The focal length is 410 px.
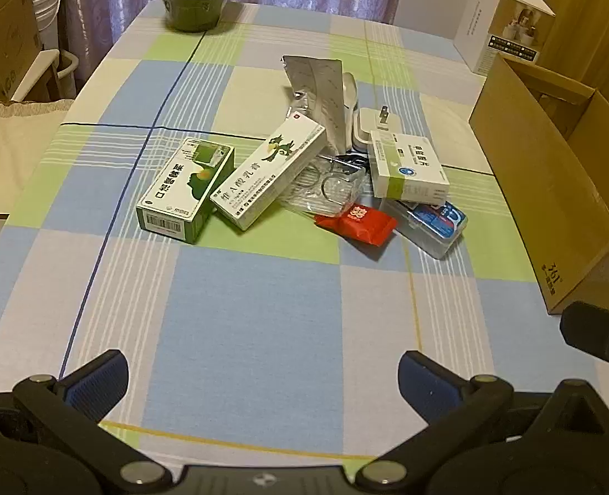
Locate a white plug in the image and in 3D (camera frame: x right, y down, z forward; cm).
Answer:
(377, 120), at (9.2, -15.6, 49.0)

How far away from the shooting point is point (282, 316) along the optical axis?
0.339m

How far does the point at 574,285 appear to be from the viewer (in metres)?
0.349

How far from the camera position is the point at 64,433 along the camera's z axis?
6.4 centimetres

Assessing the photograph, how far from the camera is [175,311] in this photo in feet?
1.063

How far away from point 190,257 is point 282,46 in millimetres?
445

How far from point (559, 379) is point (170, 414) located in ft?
1.180

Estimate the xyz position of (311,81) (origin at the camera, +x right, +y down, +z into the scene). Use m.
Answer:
(0.011, -0.194, 0.459)

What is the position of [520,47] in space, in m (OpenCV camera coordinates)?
(0.421, -0.379, 0.651)

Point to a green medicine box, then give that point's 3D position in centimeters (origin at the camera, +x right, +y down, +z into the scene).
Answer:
(183, 189), at (-10.9, -5.3, 36.4)

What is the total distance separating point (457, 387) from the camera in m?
0.101

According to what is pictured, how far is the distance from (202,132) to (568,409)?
465 mm

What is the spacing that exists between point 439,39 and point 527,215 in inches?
21.14

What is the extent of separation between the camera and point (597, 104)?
515 mm

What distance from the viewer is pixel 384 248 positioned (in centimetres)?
40.4

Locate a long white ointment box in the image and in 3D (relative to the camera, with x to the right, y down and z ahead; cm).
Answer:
(266,173), at (-3.4, -6.9, 37.8)

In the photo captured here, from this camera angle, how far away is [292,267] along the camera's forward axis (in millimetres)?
372

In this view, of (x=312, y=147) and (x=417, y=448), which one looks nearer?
(x=417, y=448)

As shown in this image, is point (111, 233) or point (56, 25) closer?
point (111, 233)

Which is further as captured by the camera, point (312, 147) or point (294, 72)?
point (294, 72)
